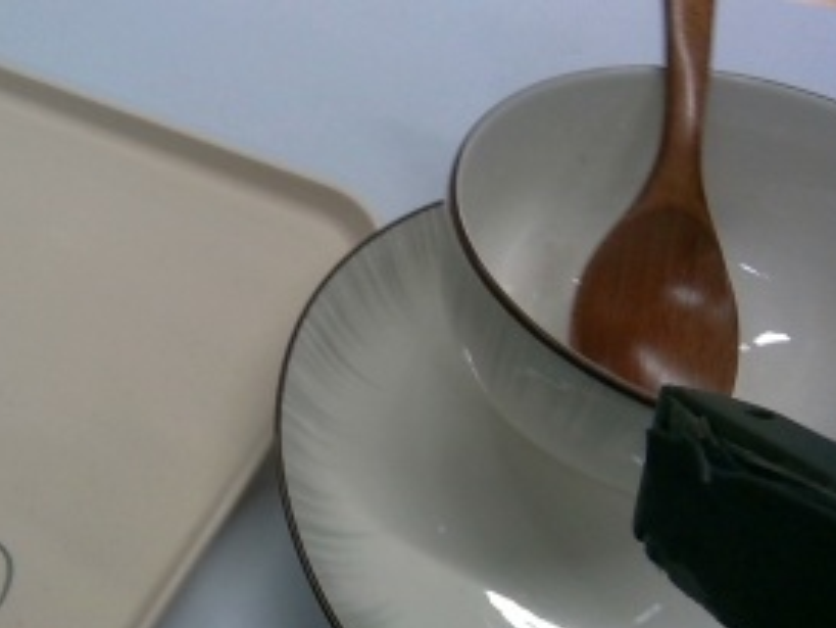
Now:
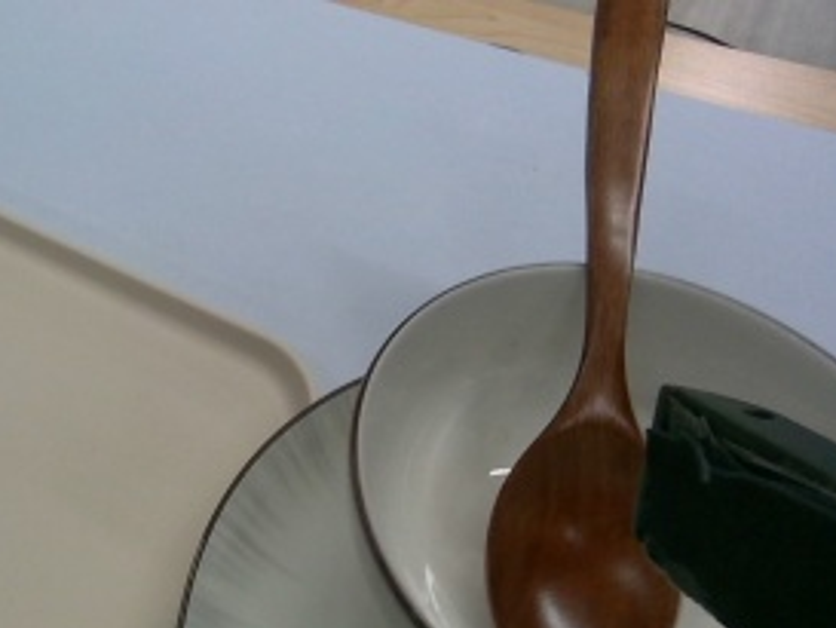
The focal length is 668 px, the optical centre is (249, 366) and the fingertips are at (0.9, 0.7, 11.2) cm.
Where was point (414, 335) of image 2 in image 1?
[490, 138]
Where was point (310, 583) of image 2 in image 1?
[391, 390]
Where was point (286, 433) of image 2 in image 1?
[357, 255]
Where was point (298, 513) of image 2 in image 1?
[375, 329]
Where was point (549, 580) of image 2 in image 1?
[642, 341]
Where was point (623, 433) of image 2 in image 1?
[696, 218]
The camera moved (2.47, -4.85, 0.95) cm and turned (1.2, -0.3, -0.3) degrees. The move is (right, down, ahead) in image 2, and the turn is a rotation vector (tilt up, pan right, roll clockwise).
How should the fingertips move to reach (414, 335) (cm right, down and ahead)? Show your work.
In image 1: (490, 138)
Lens distortion: small
Without the rotation = (490, 138) rotated by (-1.2, 0.3, 0.3) degrees = (493, 154)
Shift in y = 154 - 335 = -181 px
Pixels from centre = 154 - 366 = -212 px
Depth = (focal length * move down - pixels from centre * move ahead) / shift = (668 * (-4.85) - (-212) * 0.95) / (-181) = (-3239.8 - (-201.4)) / (-181) = -3038.4 / (-181) = 16.8 cm
Right of the camera = (x - centre x) * depth / focal length = (414 - 249) * 16.8 / 668 = 4.1 cm
Down from the camera = (y - centre y) * depth / focal length = (335 - 366) * 16.8 / 668 = -0.8 cm
From the fingertips = (right, down, depth) - fingertips = (4.1, -0.8, 16.8) - (0.9, 0.7, 11.2) = (3.2, -1.5, 5.6) cm
Would the fingertips close on that exact spot? no
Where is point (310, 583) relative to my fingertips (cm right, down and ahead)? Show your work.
In image 1: (391, 390)
Lens distortion: small
Without the rotation = (391, 390) rotated by (-1.2, 0.3, 0.3) degrees = (395, 405)
Shift in y = 405 - 583 = -178 px
Pixels from centre = 405 - 366 = 39 px
Depth = (focal length * move down - pixels from centre * move ahead) / shift = (668 * (-4.85) - 39 * 0.95) / (-178) = (-3239.8 - 37.05) / (-178) = -3276.85 / (-178) = 18.4 cm
Right of the camera = (x - centre x) * depth / focal length = (310 - 249) * 18.4 / 668 = 1.7 cm
Down from the camera = (y - centre y) * depth / focal length = (583 - 366) * 18.4 / 668 = 6.0 cm
From the fingertips = (right, down, depth) - fingertips = (1.7, 6.0, 18.4) - (0.9, 0.7, 11.2) = (0.8, 5.3, 7.2) cm
Would the fingertips close on that exact spot? no
